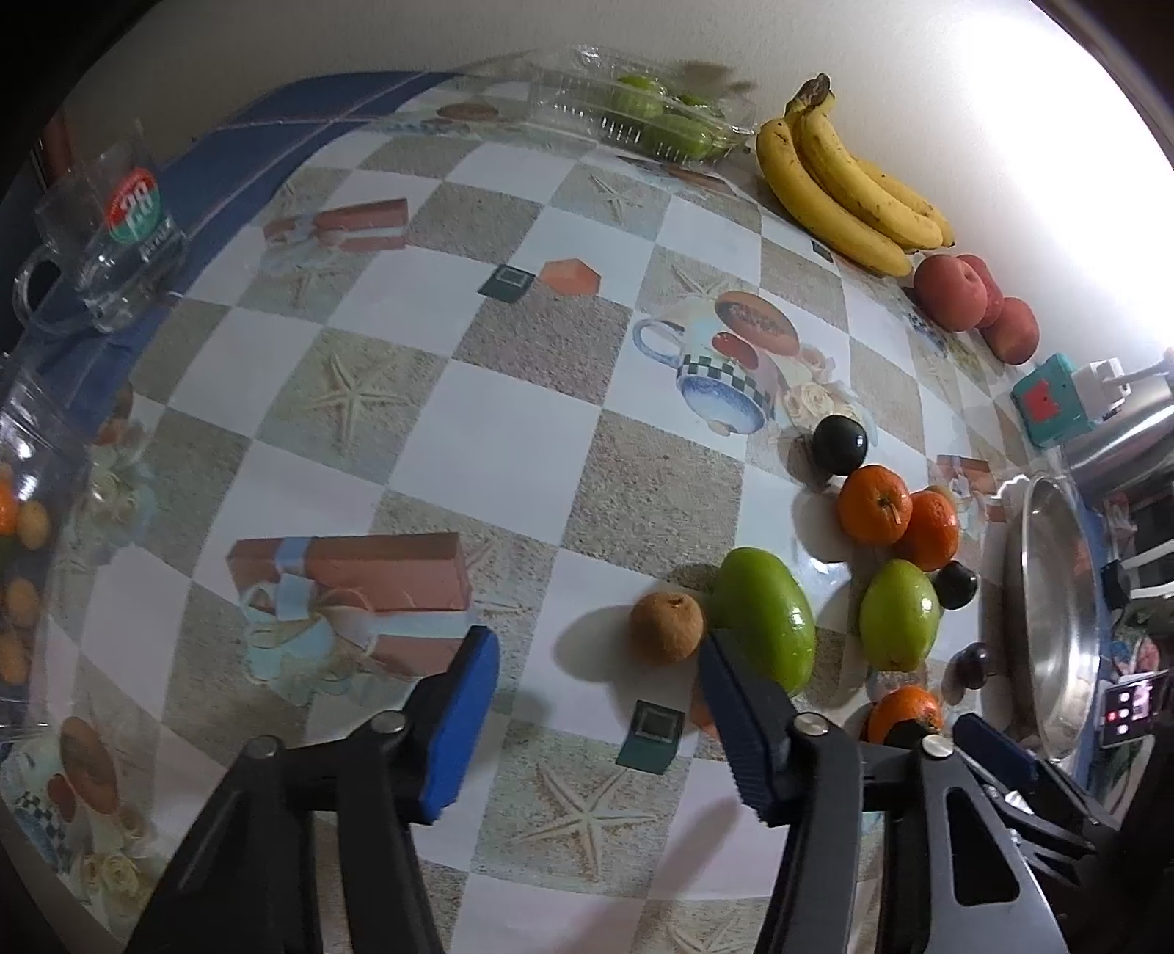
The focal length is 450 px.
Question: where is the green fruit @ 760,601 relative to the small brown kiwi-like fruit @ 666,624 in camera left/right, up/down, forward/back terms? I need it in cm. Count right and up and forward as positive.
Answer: +3, +1, +0

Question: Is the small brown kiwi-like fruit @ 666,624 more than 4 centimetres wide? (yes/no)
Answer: No

